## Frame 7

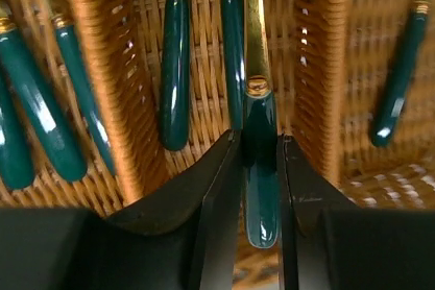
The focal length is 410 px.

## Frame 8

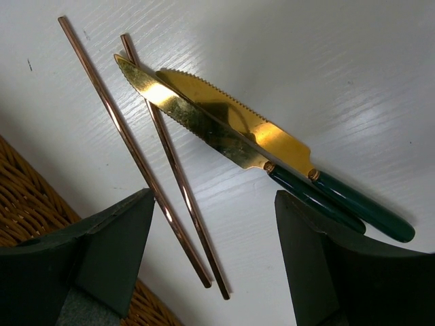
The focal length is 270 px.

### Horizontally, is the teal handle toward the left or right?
right

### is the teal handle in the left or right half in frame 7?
left

